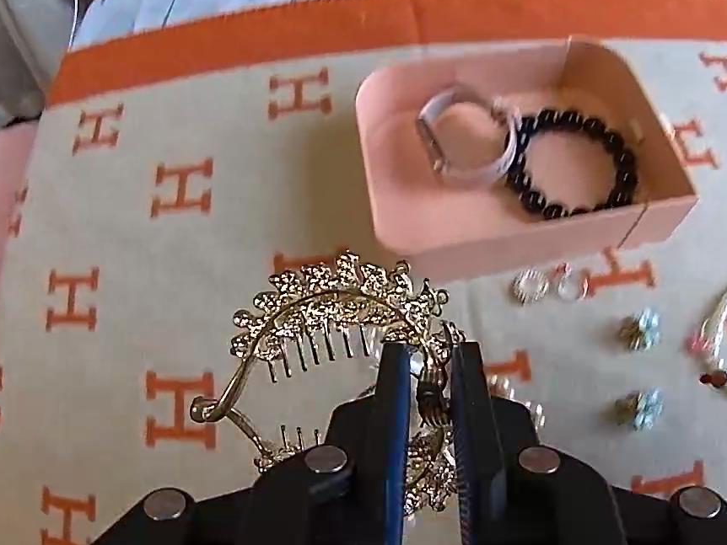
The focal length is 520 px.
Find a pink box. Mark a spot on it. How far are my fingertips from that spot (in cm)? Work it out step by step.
Where the fingertips would meet: pixel (419, 364), depth ≈ 13.1 cm
Pink box: pixel (575, 77), depth ≈ 34.5 cm
Forward = object depth − fingertip depth = 34.5 − 13.1 = 21.4 cm
Right of the fingertips ≈ 11.1 cm
Down from the fingertips ≈ -14.2 cm
Distance = √(forward² + right² + down²) = √(21.4² + 11.1² + (-14.2)²) = 28.0 cm
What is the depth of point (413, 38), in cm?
38.7
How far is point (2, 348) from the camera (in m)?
0.275
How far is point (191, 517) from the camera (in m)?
0.062
